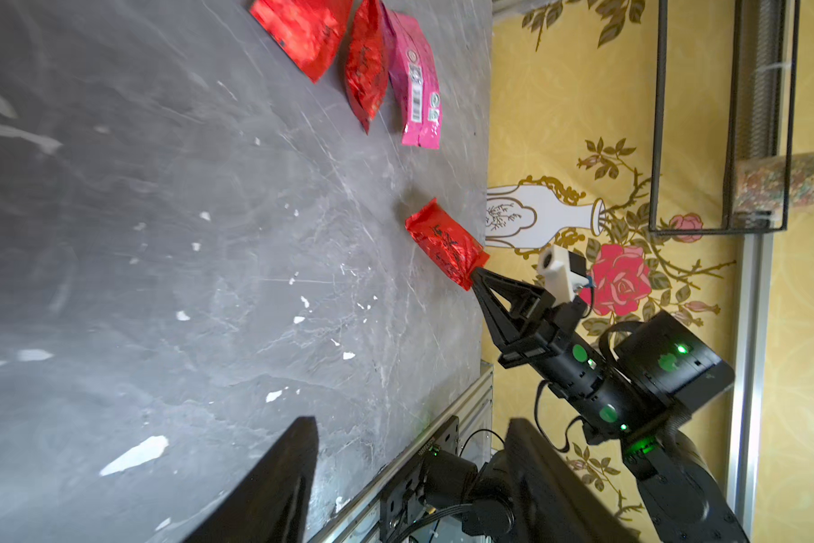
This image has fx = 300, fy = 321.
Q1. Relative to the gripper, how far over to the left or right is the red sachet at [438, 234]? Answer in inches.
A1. right 1.4 inches

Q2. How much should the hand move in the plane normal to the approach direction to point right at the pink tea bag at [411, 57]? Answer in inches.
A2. right 0.2 inches, up 4.9 inches

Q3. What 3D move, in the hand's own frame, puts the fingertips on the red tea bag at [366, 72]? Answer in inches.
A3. left 1.2 inches, up 4.2 inches, forward 8.8 inches

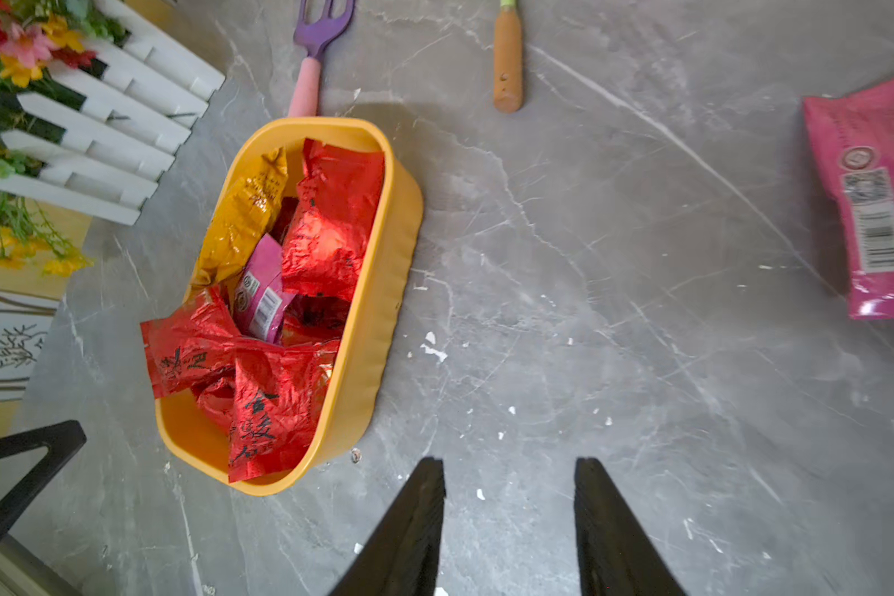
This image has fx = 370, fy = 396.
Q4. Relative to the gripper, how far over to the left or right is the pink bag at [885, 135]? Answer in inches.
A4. right 8.0 inches

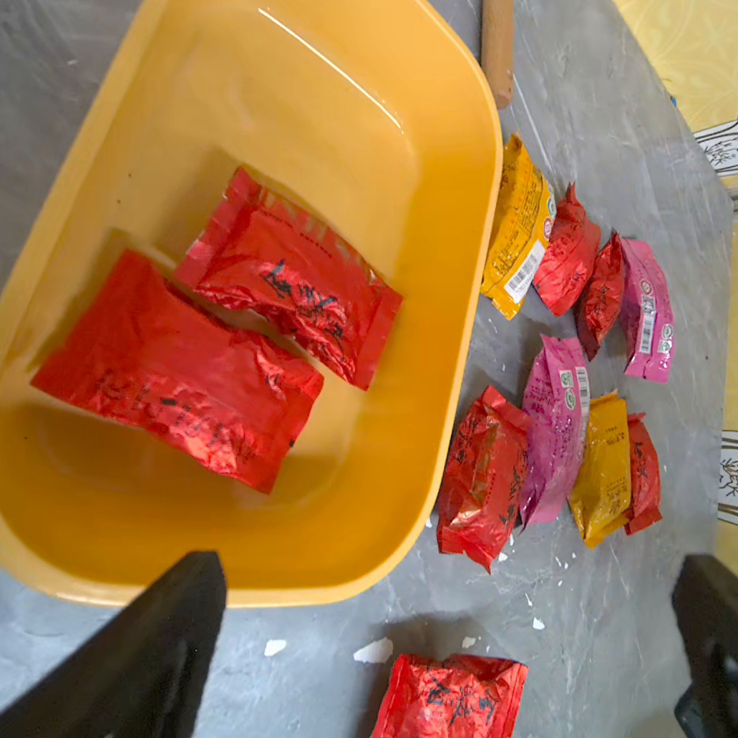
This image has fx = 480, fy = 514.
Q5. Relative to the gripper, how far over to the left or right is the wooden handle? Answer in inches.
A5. right 1.6 inches

